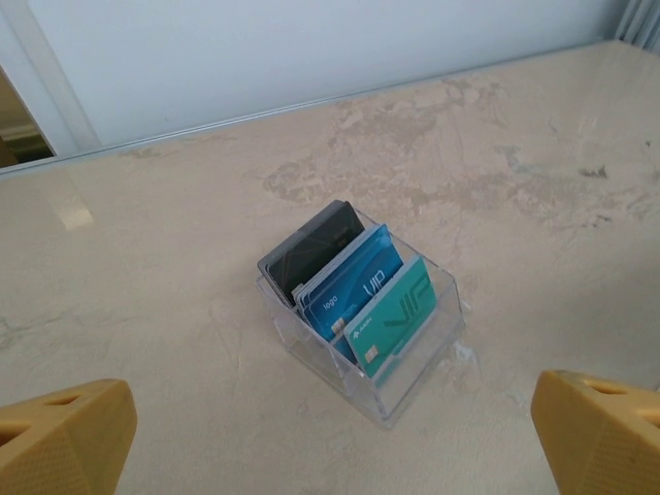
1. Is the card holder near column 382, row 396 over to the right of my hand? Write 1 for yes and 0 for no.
1
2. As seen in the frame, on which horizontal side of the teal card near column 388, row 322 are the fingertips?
Left
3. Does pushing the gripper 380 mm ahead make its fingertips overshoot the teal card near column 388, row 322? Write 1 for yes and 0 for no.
1
